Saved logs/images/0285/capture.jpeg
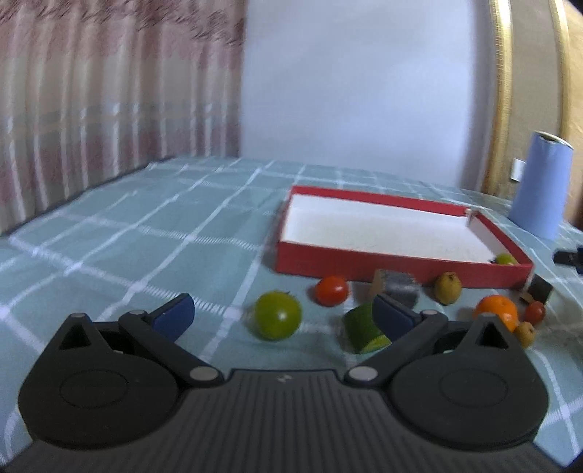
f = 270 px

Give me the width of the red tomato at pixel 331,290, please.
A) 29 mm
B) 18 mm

A

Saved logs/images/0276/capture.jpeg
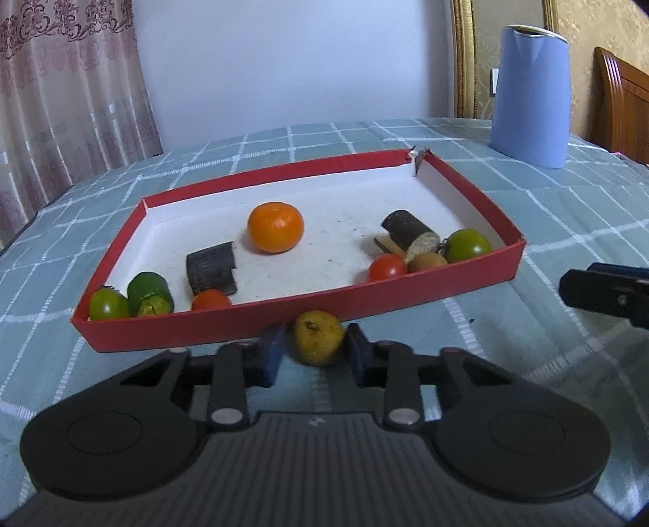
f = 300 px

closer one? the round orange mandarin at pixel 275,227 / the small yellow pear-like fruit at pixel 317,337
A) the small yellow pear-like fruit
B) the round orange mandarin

A

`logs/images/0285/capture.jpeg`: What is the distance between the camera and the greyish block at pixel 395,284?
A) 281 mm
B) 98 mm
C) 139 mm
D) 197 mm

D

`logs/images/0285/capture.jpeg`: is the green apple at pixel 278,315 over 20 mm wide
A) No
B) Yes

B

